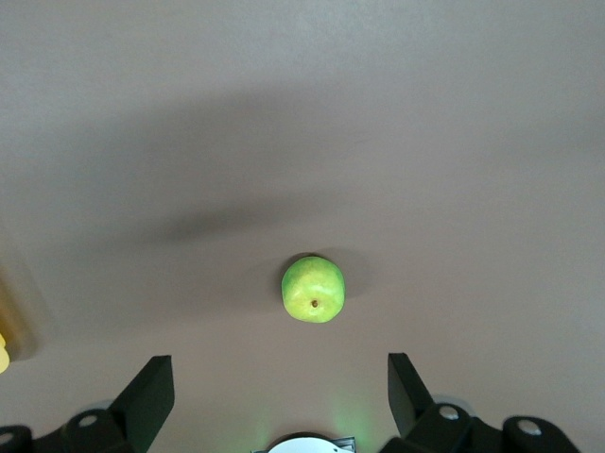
(1) If you measured from the camera, would pixel (258, 307) or pixel (263, 416) be closer?
Solution: pixel (258, 307)
(2) Less than 0.31 m from the camera: is that where pixel (437, 233) is?
Solution: no
(3) Would you say pixel (452, 306) sits under 0.2 m away from the camera?
Solution: no
(4) Taking 0.3 m as the threshold, is pixel (150, 144) beyond it from the camera?
Solution: yes
(5) Tell me if pixel (424, 237) is beyond 0.21 m from the camera.
Solution: yes
(6) Find the distance between pixel (454, 211) and the camera. (in m) No need to be exact.
Solution: 0.47
(7) Next, the distance between pixel (424, 237) and pixel (150, 144). (in m) No need to be exact.
Solution: 0.36
